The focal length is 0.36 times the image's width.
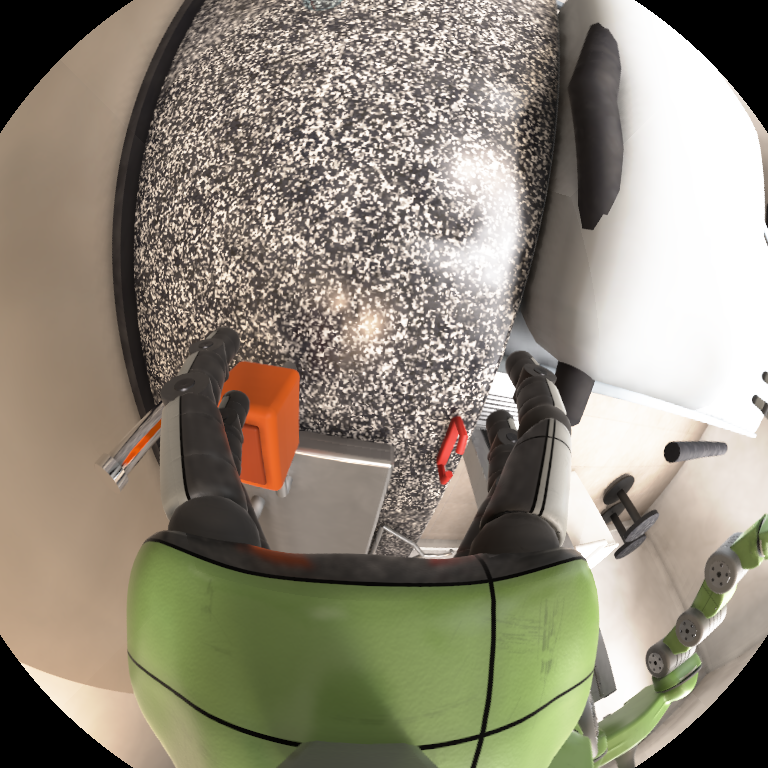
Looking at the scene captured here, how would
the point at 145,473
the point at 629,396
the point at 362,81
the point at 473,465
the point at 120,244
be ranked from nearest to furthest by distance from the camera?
the point at 362,81
the point at 120,244
the point at 145,473
the point at 629,396
the point at 473,465

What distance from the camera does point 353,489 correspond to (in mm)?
406

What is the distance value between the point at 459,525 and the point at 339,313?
222.7 cm

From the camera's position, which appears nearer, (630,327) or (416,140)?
(630,327)

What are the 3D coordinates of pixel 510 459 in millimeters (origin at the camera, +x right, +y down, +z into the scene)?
(33, 20, 66)

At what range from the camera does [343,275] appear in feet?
1.003

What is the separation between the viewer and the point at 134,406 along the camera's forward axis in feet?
1.195

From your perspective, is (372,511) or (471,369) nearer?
(471,369)

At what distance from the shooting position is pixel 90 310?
0.749ft

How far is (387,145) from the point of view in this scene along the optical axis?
0.229 meters

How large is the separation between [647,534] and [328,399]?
454.6 cm

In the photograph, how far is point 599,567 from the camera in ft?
6.026

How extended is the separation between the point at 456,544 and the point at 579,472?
122.1 cm

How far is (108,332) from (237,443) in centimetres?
42.2

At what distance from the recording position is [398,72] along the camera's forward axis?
0.573 feet

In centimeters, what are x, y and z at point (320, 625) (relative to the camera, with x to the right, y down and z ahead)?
(-0.7, 2.6, 2.1)

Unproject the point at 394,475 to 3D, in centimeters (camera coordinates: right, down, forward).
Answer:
(1.8, 15.8, 45.9)

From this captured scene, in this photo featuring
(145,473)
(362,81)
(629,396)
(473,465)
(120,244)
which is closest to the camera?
(362,81)

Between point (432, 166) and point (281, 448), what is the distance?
335 millimetres

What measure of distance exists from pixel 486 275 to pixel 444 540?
2410 mm

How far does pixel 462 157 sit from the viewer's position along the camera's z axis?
23.2cm

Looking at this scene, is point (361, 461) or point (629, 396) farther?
point (629, 396)

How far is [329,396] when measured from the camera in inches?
15.15
